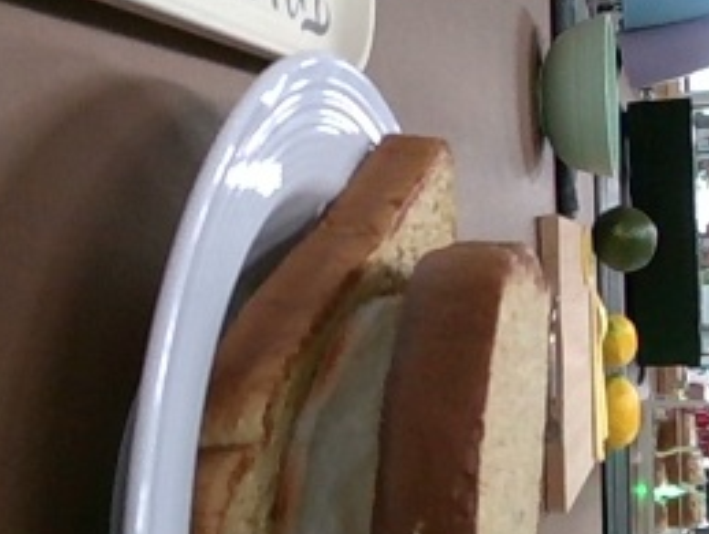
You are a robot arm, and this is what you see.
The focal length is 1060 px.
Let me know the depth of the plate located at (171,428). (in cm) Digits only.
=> 16.3
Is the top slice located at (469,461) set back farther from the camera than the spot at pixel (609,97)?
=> No
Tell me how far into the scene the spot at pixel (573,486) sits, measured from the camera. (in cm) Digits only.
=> 88.0
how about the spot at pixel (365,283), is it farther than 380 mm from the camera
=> No
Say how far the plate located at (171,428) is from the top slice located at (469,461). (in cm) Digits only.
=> 5.4
